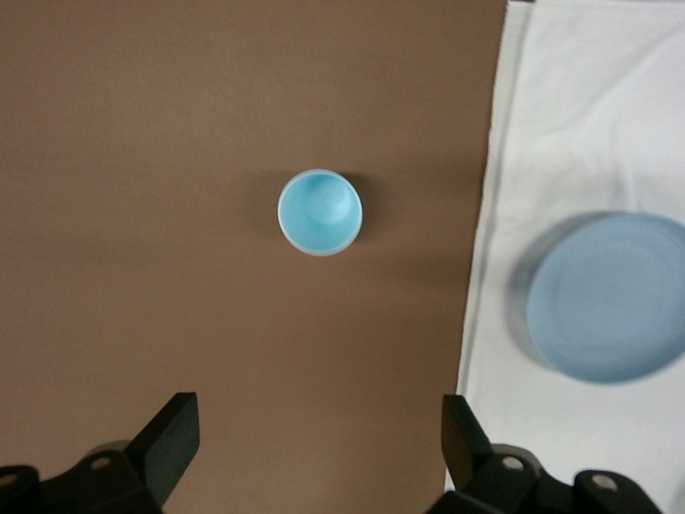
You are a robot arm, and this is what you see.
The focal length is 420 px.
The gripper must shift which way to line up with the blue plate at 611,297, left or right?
right

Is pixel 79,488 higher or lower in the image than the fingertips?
lower

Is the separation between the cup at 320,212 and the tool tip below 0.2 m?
no

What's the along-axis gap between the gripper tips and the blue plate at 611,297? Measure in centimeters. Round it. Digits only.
30

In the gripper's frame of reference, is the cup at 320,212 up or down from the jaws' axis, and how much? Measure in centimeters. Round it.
up: 9

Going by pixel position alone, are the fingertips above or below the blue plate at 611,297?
below

